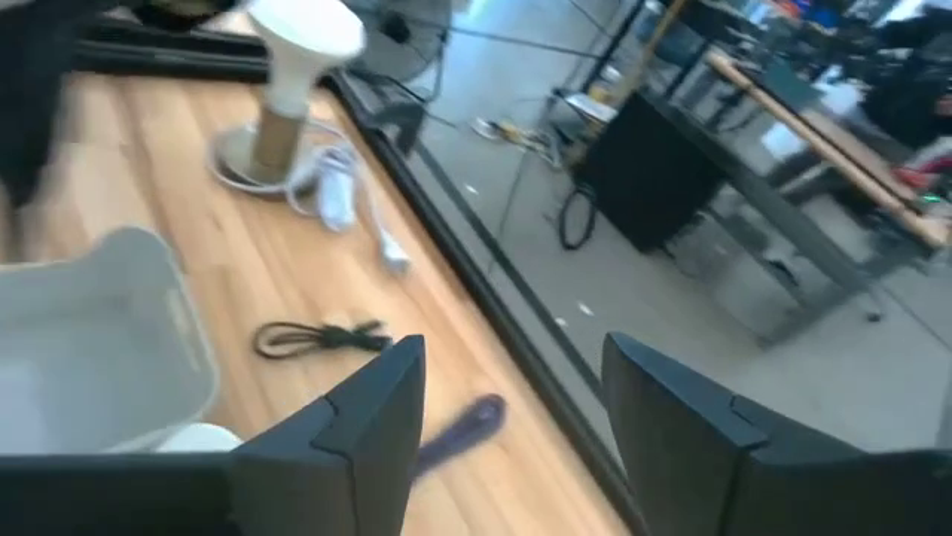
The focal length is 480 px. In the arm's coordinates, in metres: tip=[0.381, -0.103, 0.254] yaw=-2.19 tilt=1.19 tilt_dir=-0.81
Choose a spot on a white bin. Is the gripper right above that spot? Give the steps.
White bin: pixel (107, 359)
Spot straight below the gripper: below the picture
Gap right in the picture ≈ -0.154 m
Gap up in the picture ≈ 0.114 m
Picture right, in the arm's axes = (cos(yaw), sin(yaw)) = (cos(-2.19), sin(-2.19)) = (-0.580, -0.814)
Picture up, in the arm's axes = (-sin(yaw), cos(yaw)) = (0.814, -0.580)
Move = gap right * picture right + gap up * picture up = -0.154 * (-0.580, -0.814) + 0.114 * (0.814, -0.580) = (0.182, 0.059) m
Target = tip + move = (0.381, -0.103) + (0.182, 0.059) = (0.563, -0.044) m
Length of the move = sqrt(0.182^2 + 0.059^2) = 0.191 m
Lined up (within 0.02 m)? 0.191 >= 0.02, so no
